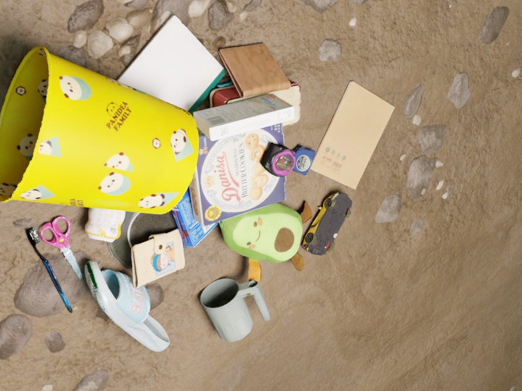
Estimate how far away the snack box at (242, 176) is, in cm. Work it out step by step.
Opposite edges: (206, 137), (206, 227)
Actual size parallel to the image plane ≈ 16.5 cm
Size in the image = 227 − 137 = 90 px
Focal length ≈ 580 px
Depth = focal length × actual size / size in the image = 580 × 16.5 / 90 = 106.3 cm
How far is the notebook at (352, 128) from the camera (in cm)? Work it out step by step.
Opposite edges: (373, 93), (332, 179)
Actual size parallel to the image plane ≈ 21.1 cm
Size in the image = √((373 − 332)² + (179 − 93)²) = 95 px
Depth = focal length × actual size / size in the image = 580 × 21.1 / 95 = 128.8 cm
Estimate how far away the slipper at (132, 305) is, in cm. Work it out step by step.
Opposite edges: (86, 262), (169, 345)
Actual size parallel to the image plane ≈ 21.7 cm
Size in the image = √((169 − 86)² + (345 − 262)²) = 117 px
Depth = focal length × actual size / size in the image = 580 × 21.7 / 117 = 107.6 cm
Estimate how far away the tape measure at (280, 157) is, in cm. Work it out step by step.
Opposite edges: (263, 152), (293, 169)
Actual size parallel to the image plane ≈ 6.1 cm
Size in the image = √((293 − 263)² + (169 − 152)²) = 34 px
Depth = focal length × actual size / size in the image = 580 × 6.1 / 34 = 104.1 cm
